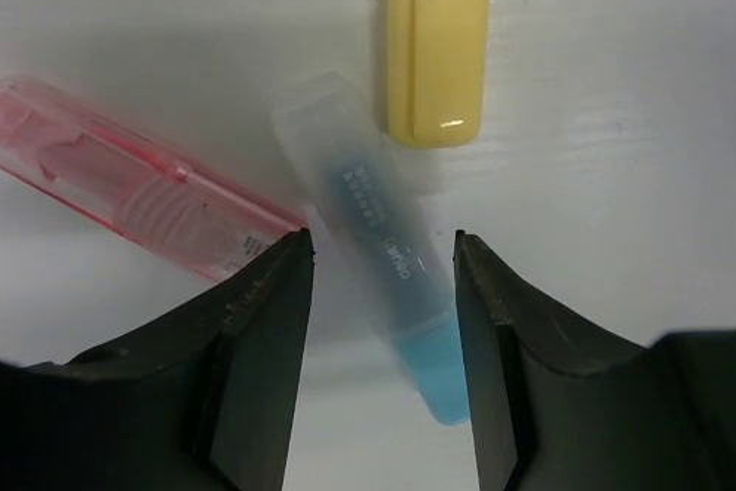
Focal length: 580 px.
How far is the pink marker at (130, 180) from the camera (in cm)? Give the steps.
Physical size: about 2.2 cm
Endpoints: (106, 226), (151, 142)
Size in the image = sqrt((151 - 106)^2 + (226 - 142)^2) = 95 px
Distance from the camera = focal length * physical size / size in the image = 580 * 2.2 / 95 = 13.4 cm
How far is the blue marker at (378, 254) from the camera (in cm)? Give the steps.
Physical size: about 2.2 cm
Endpoints: (352, 268), (424, 231)
Size in the image = sqrt((424 - 352)^2 + (268 - 231)^2) = 81 px
Distance from the camera = focal length * physical size / size in the image = 580 * 2.2 / 81 = 15.8 cm
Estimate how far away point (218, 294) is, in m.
0.100
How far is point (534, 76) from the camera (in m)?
0.152
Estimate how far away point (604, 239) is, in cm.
18.1
